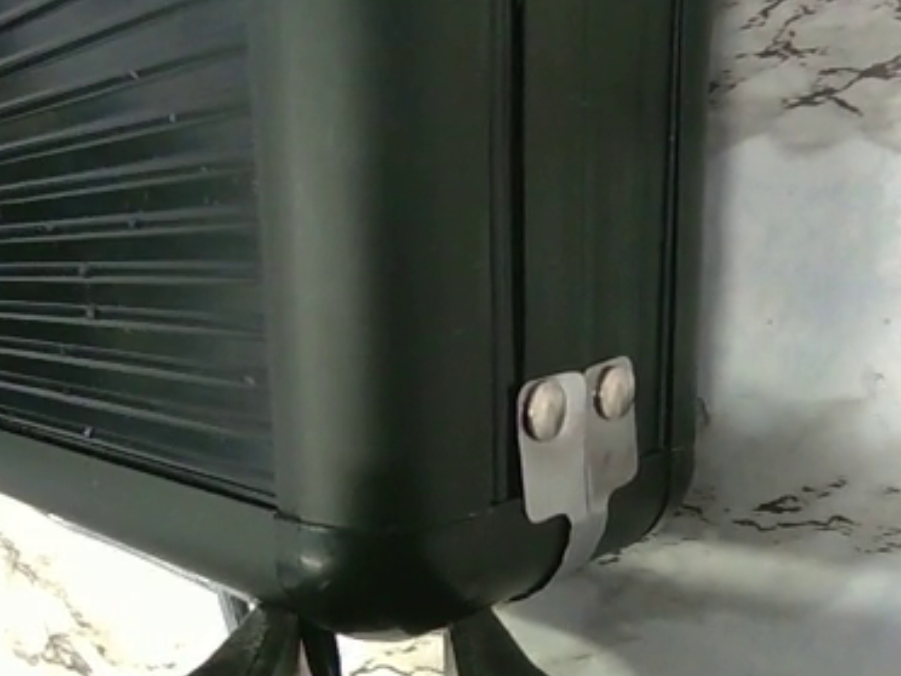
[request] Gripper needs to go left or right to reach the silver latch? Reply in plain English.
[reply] To line up with the silver latch, the gripper must shift right.
